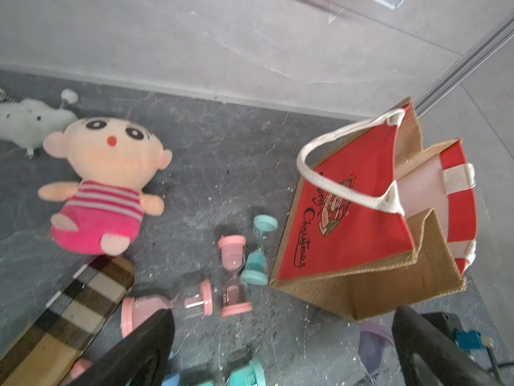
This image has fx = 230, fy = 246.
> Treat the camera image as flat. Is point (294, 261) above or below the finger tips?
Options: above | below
above
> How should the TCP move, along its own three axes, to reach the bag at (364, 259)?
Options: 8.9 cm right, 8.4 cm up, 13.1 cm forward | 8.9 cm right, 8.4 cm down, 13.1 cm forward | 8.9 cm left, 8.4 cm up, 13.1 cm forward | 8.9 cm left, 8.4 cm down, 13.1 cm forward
8.9 cm right, 8.4 cm down, 13.1 cm forward
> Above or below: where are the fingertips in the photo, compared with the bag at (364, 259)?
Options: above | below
below
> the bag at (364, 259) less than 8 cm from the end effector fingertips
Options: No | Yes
No
